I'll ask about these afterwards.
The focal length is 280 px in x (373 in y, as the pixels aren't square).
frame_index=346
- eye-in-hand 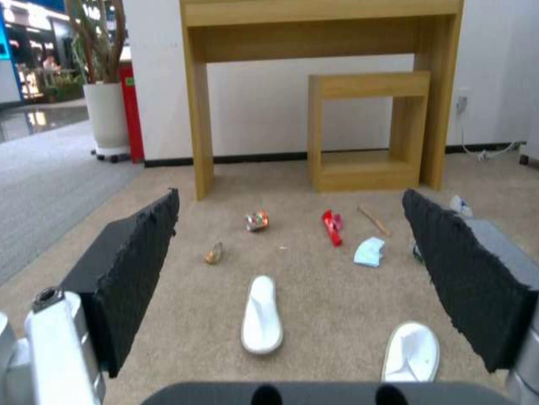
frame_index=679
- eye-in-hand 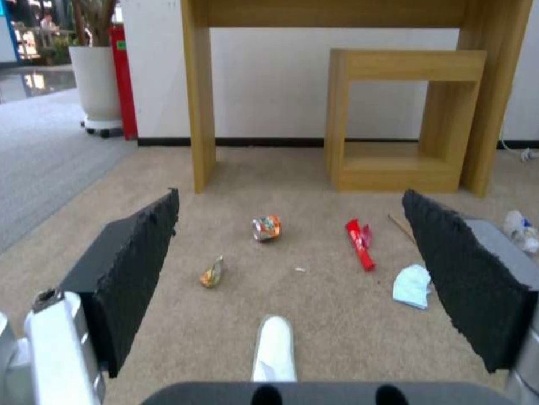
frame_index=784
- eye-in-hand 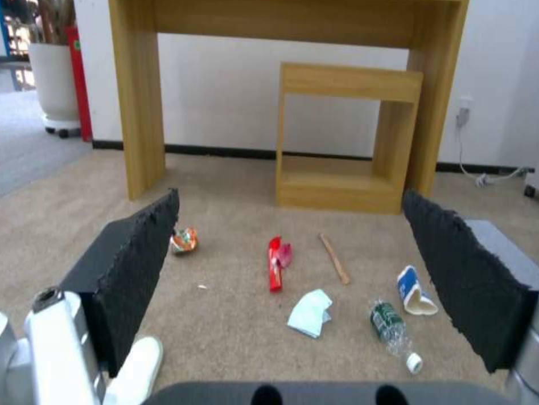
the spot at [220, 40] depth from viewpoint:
1.7m.
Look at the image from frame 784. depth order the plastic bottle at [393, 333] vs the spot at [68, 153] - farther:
The spot at [68, 153].
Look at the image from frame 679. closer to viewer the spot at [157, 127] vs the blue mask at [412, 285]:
The blue mask at [412, 285].
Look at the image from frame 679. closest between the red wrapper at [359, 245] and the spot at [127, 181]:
The red wrapper at [359, 245].
